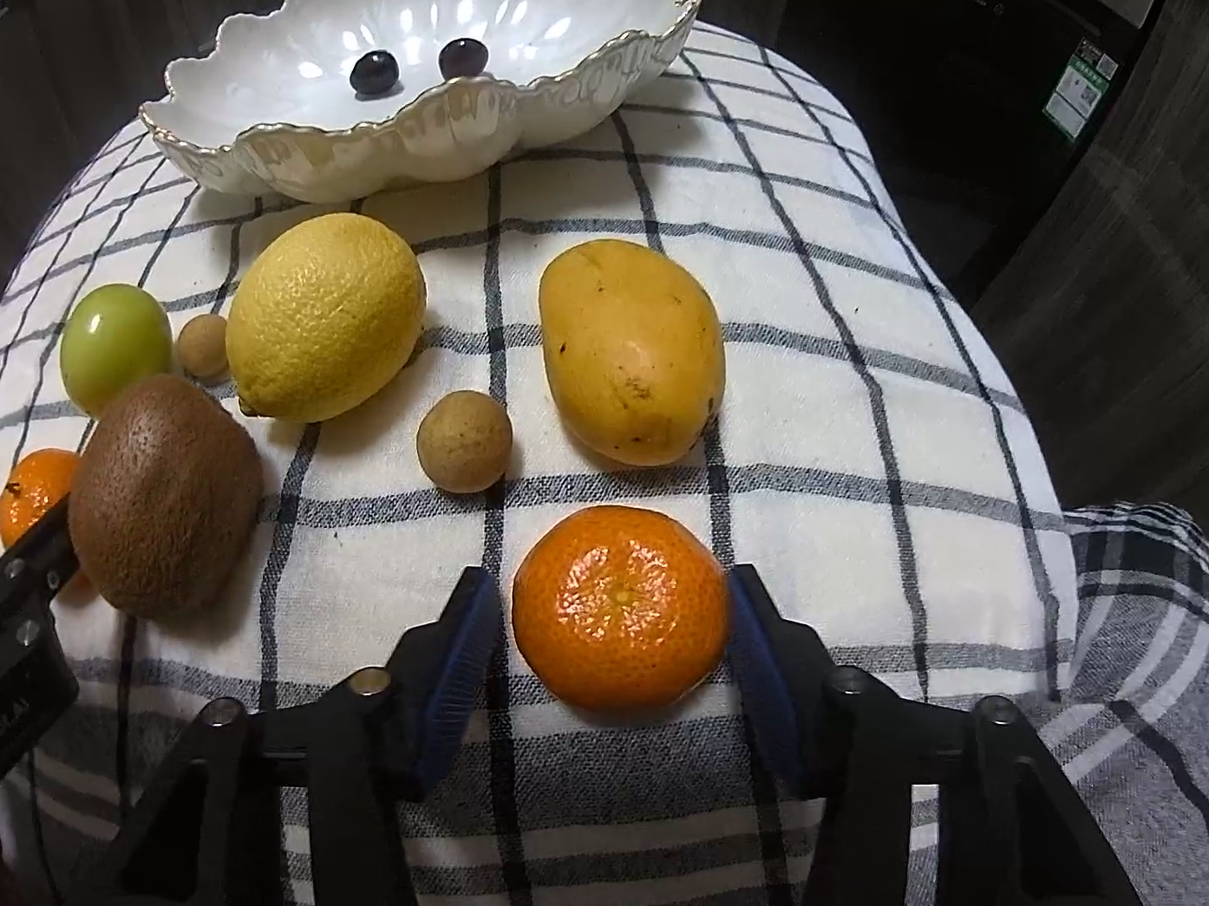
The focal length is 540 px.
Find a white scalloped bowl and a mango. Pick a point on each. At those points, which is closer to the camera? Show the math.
White scalloped bowl: at (461, 140), depth ≈ 15.1 cm
Mango: at (630, 353), depth ≈ 12.5 cm
Compare the depths: 12.5 < 15.1
Answer: mango
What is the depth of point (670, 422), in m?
0.125
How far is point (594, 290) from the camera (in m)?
0.137
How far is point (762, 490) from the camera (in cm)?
14.8
